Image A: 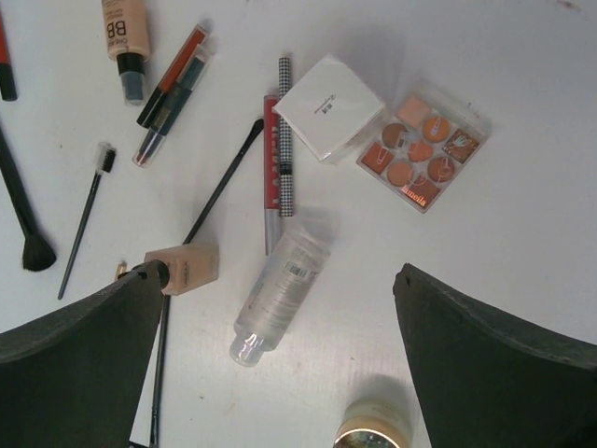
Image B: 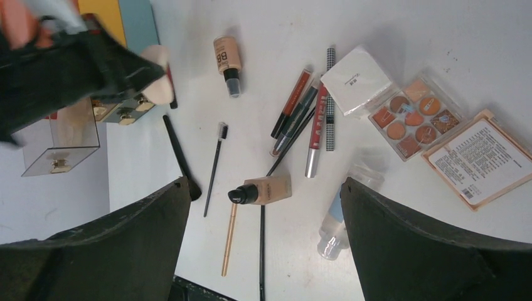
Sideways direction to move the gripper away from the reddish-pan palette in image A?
left

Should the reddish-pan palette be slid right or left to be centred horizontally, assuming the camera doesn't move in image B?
left

